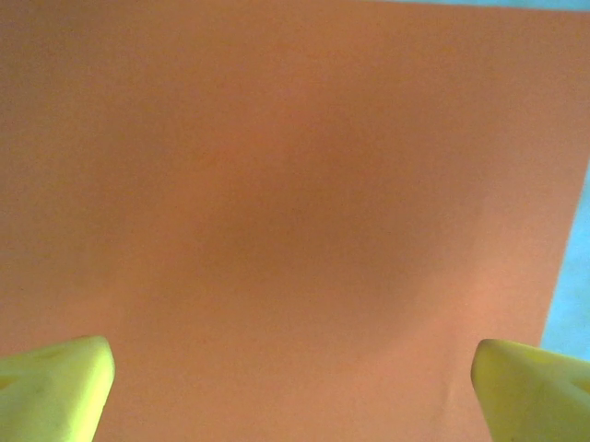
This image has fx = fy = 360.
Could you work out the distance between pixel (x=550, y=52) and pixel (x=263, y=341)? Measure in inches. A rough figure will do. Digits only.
5
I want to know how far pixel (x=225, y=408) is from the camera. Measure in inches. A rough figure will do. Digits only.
5
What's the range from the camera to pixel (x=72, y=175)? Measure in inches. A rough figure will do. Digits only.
4
